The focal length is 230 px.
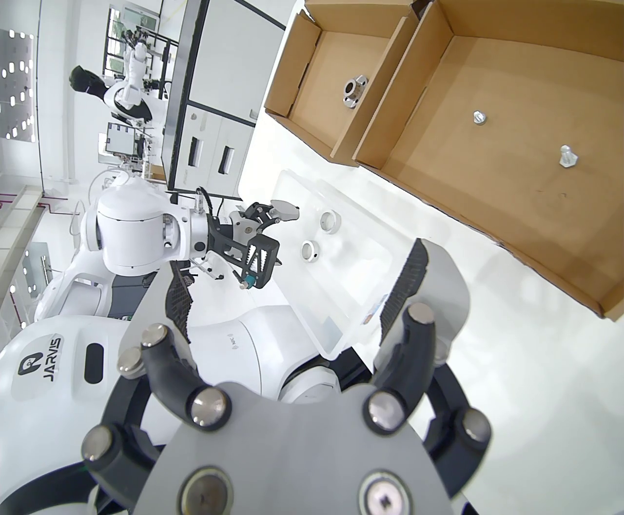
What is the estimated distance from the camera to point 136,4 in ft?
12.37

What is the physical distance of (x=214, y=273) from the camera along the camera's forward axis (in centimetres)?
347.2

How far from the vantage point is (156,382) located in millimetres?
64

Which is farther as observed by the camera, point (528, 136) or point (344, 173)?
point (344, 173)

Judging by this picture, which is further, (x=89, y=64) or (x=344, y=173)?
(x=89, y=64)

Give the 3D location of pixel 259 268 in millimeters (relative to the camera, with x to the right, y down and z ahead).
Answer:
(-51, 24, 304)

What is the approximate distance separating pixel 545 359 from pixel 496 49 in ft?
1.19

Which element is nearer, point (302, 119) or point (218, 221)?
point (218, 221)

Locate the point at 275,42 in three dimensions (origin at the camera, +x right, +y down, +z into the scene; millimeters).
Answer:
(-81, -766, 822)

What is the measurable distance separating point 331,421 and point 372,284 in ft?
1.18

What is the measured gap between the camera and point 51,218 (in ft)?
15.99

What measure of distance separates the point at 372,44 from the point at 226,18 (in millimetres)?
621

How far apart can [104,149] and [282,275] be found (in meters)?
6.43

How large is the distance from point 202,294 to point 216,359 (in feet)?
12.26

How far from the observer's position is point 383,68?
1.035 feet

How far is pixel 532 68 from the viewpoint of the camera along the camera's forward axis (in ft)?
0.73

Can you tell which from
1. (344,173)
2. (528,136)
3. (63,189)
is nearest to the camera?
(528,136)

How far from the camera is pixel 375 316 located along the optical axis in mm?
377

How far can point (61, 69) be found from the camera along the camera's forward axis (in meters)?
3.82

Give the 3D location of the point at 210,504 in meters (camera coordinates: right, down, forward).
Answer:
(-0.017, 0.050, 0.043)

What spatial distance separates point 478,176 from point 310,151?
1.163 ft

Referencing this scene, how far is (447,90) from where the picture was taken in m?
0.30

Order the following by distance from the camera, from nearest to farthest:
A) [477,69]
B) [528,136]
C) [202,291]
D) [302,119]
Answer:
[528,136], [477,69], [302,119], [202,291]
